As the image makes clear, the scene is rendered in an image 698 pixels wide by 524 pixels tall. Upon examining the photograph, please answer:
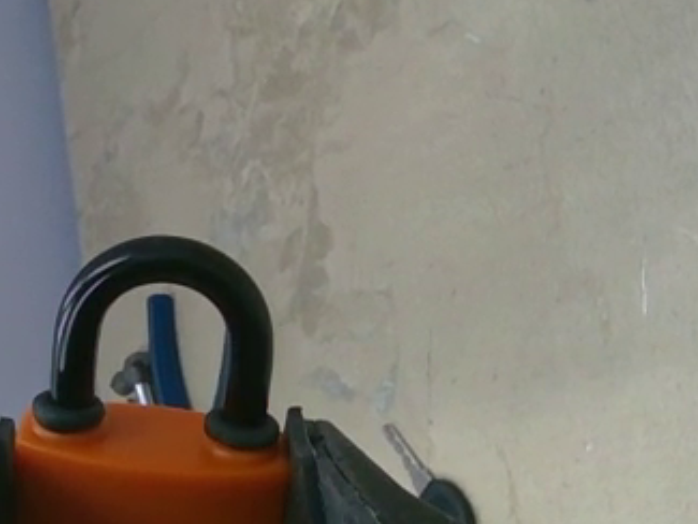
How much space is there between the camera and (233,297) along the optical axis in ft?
0.429

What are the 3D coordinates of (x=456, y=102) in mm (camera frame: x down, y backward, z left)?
(-66, -399, -42)

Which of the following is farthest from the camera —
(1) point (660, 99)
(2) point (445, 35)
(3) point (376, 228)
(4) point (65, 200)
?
(4) point (65, 200)

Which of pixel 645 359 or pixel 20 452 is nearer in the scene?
pixel 20 452

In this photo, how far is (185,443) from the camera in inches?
5.30

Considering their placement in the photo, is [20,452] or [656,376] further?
[656,376]

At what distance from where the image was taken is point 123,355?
652mm

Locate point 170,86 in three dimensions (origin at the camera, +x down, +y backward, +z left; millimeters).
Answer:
(-113, -594, 116)

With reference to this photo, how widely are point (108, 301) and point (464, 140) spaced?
283 millimetres

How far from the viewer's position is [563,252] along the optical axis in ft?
1.176

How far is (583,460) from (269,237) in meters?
0.216

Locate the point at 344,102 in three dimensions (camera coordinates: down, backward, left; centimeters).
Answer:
(-7.6, -45.5, 0.4)

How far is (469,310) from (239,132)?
0.649 ft

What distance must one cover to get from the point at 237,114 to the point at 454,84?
0.555 feet

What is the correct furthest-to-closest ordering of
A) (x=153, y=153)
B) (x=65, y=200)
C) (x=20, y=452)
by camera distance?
1. (x=65, y=200)
2. (x=153, y=153)
3. (x=20, y=452)

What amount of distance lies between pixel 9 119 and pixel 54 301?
0.528 ft

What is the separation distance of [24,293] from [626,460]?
1.677 feet

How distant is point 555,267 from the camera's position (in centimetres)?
36.2

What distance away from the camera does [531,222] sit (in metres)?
0.370

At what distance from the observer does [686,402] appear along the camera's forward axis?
0.323m

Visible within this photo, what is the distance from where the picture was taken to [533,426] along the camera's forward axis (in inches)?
14.58

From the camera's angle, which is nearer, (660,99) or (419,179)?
(660,99)

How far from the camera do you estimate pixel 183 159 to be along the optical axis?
22.87 inches
